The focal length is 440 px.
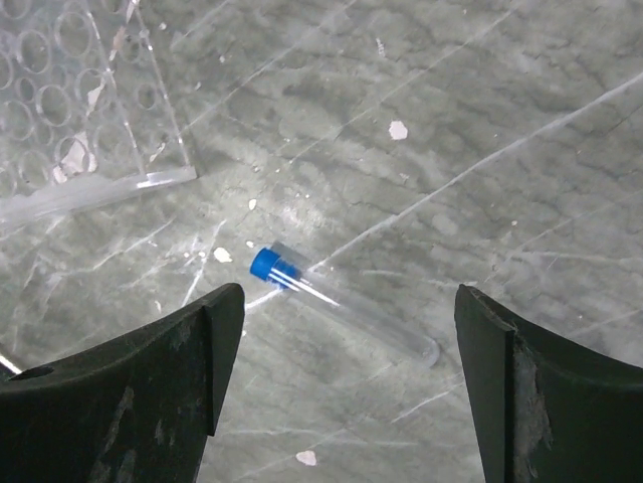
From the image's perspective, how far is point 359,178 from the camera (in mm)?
170

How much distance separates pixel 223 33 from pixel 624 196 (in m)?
0.160

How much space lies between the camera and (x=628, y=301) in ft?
0.486

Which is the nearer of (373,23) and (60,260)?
(373,23)

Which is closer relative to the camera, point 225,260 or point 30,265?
point 225,260

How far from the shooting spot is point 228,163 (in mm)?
187

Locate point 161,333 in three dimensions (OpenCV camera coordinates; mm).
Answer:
(-36, 21, 103)

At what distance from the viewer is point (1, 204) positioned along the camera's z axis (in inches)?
9.22

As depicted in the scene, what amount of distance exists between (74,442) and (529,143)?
14.9 centimetres

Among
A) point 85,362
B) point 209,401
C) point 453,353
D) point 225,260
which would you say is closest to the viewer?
point 85,362

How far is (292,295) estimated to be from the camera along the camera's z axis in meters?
0.193

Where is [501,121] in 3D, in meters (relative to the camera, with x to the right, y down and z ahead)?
(0.064, -0.042, 0.148)

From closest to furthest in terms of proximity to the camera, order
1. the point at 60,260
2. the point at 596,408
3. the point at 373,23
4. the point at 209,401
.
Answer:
1. the point at 596,408
2. the point at 209,401
3. the point at 373,23
4. the point at 60,260

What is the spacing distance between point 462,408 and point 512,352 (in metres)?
0.105

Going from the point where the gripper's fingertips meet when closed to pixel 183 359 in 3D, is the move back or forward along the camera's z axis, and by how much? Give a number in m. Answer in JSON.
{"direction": "back", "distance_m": 0.040}

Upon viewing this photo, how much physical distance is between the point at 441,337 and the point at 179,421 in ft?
0.352

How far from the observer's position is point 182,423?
10.9 cm

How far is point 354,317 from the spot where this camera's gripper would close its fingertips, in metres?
0.040

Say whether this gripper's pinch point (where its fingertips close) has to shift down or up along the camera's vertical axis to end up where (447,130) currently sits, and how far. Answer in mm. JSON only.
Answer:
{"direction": "up", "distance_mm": 58}

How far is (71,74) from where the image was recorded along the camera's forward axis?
0.200m

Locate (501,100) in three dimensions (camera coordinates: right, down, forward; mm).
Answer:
(63, -49, 146)

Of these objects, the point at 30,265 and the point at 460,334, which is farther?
the point at 30,265

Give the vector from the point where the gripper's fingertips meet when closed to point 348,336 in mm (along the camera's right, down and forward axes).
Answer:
(2, 23, 40)

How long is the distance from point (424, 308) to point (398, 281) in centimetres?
1.5

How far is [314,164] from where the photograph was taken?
0.174 m

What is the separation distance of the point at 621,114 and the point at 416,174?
7.2 centimetres

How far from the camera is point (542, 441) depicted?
0.247ft
